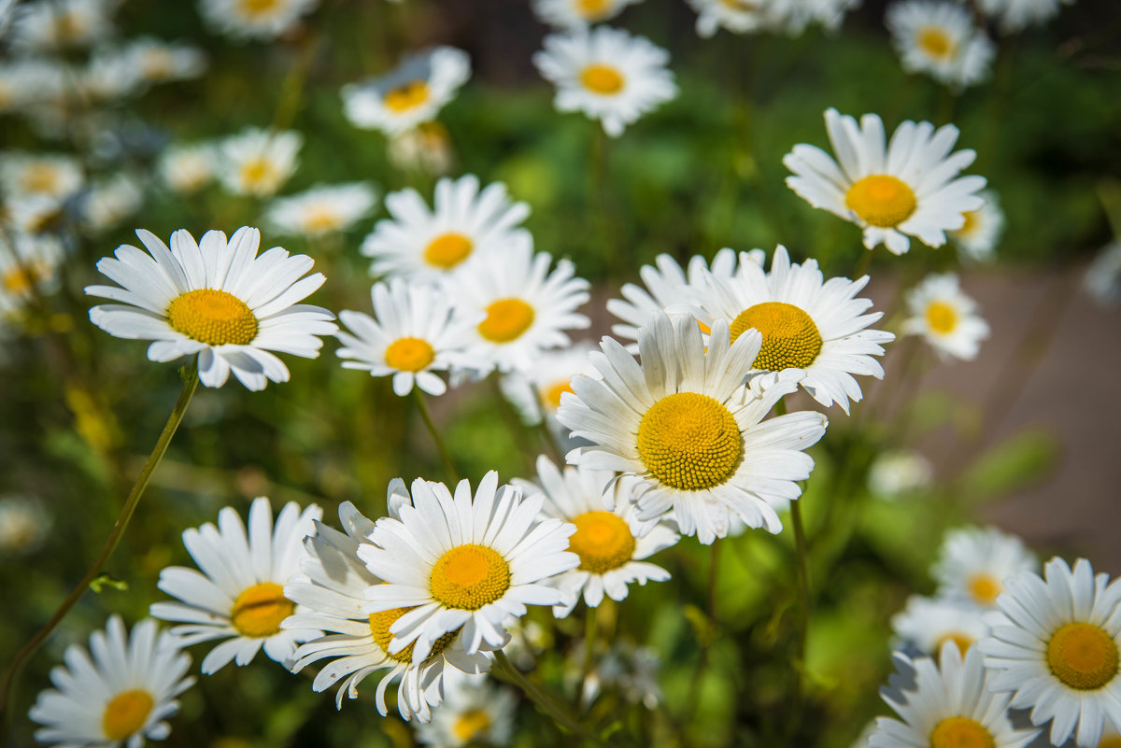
What depth does the camera see the daisy flower at (691, 428) at? Round it.
=> Approximately 19 centimetres.
what depth is the yellow disc floret at (689, 442) at
Round it.
=> Approximately 19 centimetres.
Does the gap between the lens and the spot at (234, 311) exceed 40 centimetres? Return a boolean.
=> False
What's the spatial distance between the spot at (730, 408) and the yellow disc floret at (689, 442)? Round it.
=> Approximately 1 centimetre.
Give an estimate of the distance between the daisy flower at (691, 428) and the spot at (234, 311). Round it.
=> Approximately 9 centimetres.
